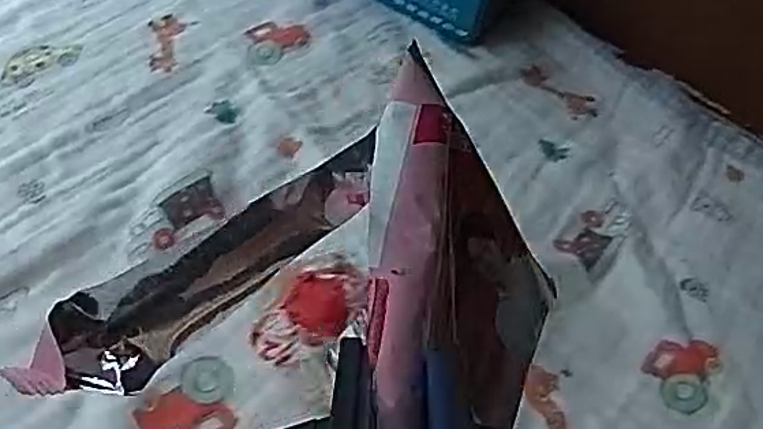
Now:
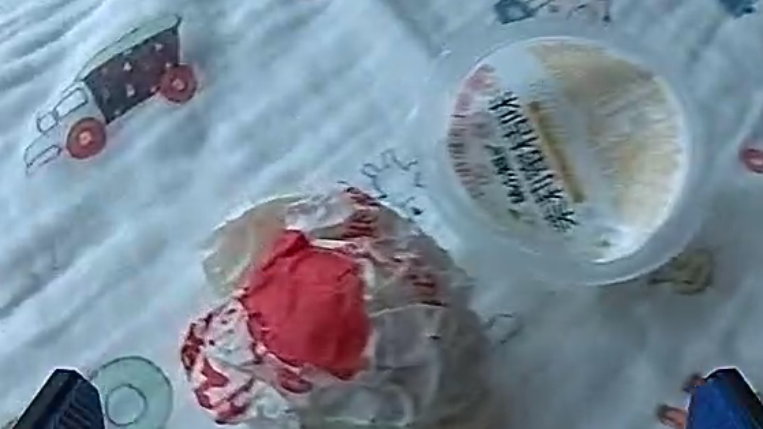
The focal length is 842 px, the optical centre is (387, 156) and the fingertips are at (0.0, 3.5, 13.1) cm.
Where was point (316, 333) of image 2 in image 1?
[327, 316]
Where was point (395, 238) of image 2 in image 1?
[357, 273]
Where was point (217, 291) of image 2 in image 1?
[263, 309]
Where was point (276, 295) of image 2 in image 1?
[303, 301]
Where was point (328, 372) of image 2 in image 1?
[335, 336]
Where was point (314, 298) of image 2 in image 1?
[324, 300]
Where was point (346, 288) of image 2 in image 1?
[338, 295]
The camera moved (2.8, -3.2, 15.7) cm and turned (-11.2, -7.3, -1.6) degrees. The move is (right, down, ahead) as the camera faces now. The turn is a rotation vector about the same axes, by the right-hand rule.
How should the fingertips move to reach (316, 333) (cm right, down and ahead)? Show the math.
In image 1: (327, 316)
Lens distortion: small
Without the rotation = (327, 316) rotated by (11.2, 7.3, 1.6) degrees = (433, 149)
Shift in y = 149 − 333 = -184 px
Pixels from centre = 149 − 156 = -7 px
Depth = (focal length × move down − pixels from centre × move ahead) ÷ shift = (842 × (-3.2) − (-7) × 15.7) ÷ (-184) = (-2694.4 − (-109.9)) ÷ (-184) = -2584.5 ÷ (-184) = 14.0 cm
Right of the camera = (x − centre x) × depth ÷ focal length = (316 − 387) × 14.0 ÷ 842 = -1.2 cm
Down from the camera = (y − centre y) × depth ÷ focal length = (333 − 156) × 14.0 ÷ 842 = 2.9 cm
Offset = (right, down, depth) − fingertips = (-1.2, 2.9, 14.0) − (0.0, 3.5, 13.1) = (-1.2, -0.6, 0.9) cm
Between the fingers? maybe
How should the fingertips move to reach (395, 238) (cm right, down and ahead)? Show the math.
In image 1: (357, 273)
Lens distortion: small
Without the rotation = (357, 273) rotated by (11.2, 7.3, 1.6) degrees = (464, 108)
Shift in y = 108 − 238 = -130 px
Pixels from centre = 108 − 156 = -48 px
Depth = (focal length × move down − pixels from centre × move ahead) ÷ shift = (842 × (-3.2) − (-48) × 15.7) ÷ (-130) = (-2694.4 − (-753.6)) ÷ (-130) = -1940.8 ÷ (-130) = 14.9 cm
Right of the camera = (x − centre x) × depth ÷ focal length = (395 − 387) × 14.9 ÷ 842 = 0.1 cm
Down from the camera = (y − centre y) × depth ÷ focal length = (238 − 156) × 14.9 ÷ 842 = 1.5 cm
Offset = (right, down, depth) − fingertips = (0.1, 1.5, 14.9) − (0.0, 3.5, 13.1) = (0.1, -2.0, 1.8) cm
Between the fingers? no
